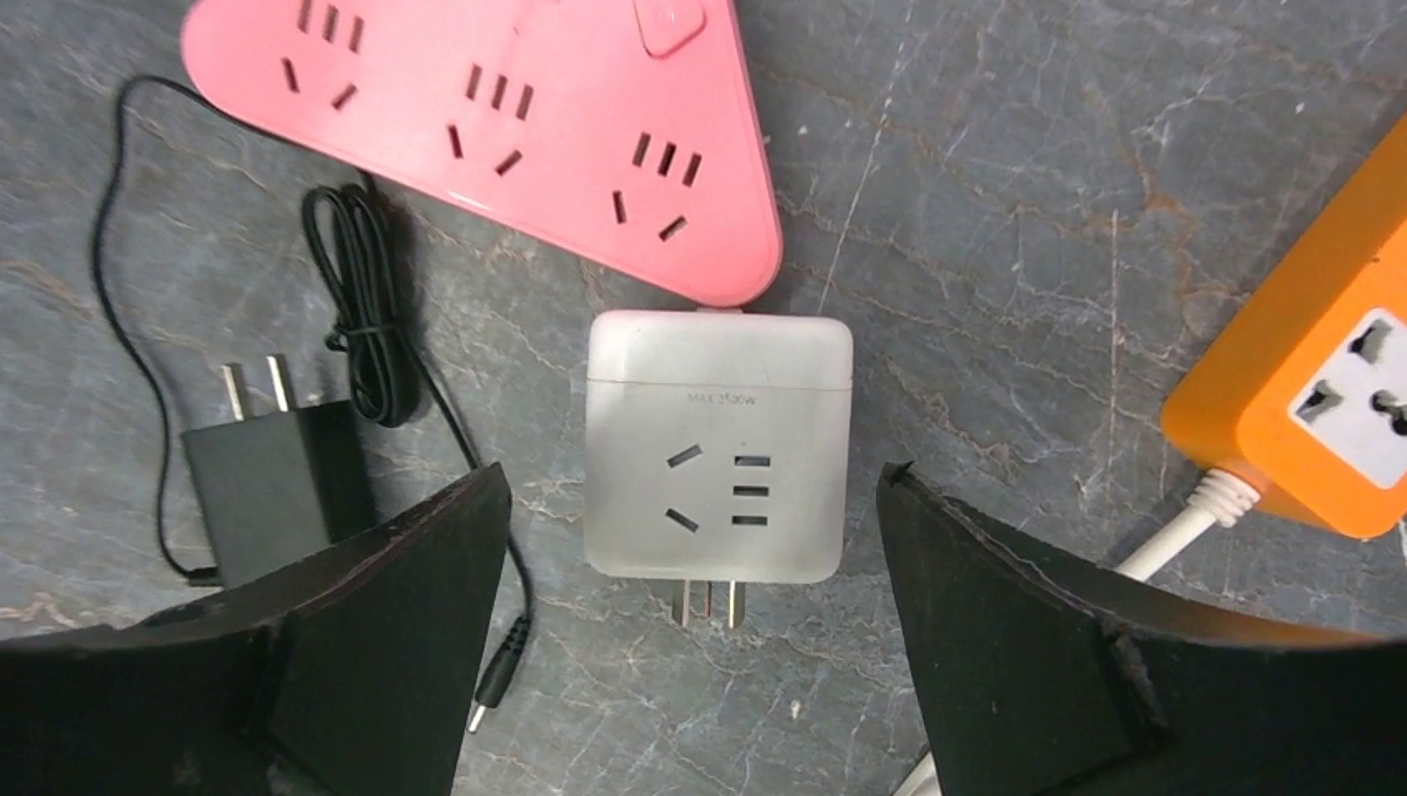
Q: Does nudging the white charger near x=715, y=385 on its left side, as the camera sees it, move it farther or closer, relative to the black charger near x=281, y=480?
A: farther
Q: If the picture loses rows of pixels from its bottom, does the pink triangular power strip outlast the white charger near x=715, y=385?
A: yes
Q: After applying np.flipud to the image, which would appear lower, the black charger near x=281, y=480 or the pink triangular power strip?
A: the pink triangular power strip
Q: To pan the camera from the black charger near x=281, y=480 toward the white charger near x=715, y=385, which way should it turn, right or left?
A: right
